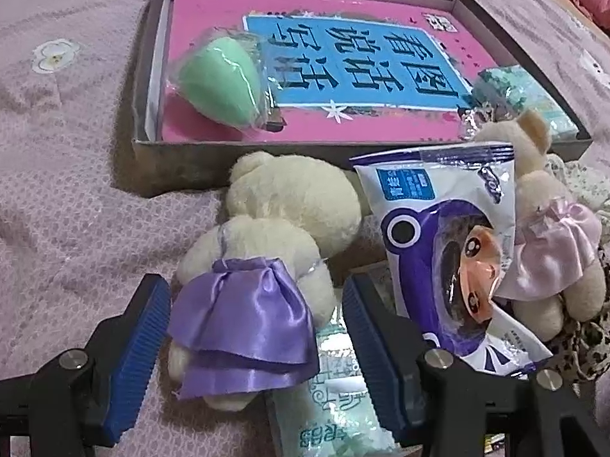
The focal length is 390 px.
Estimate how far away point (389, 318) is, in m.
0.091
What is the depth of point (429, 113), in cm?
24.6
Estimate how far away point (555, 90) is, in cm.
24.2
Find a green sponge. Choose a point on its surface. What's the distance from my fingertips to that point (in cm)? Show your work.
Where the fingertips would meet: pixel (258, 283), depth ≈ 13.1 cm
Green sponge: pixel (218, 78), depth ≈ 19.1 cm
Ahead = object depth - fingertip depth = 19.1 - 13.1 = 6.0 cm
Right of the fingertips ≈ -2.0 cm
Down from the fingertips ≈ -8.6 cm
Straight-line distance = √(ahead² + right² + down²) = √(6.0² + (-2.0)² + (-8.6)²) = 10.7 cm
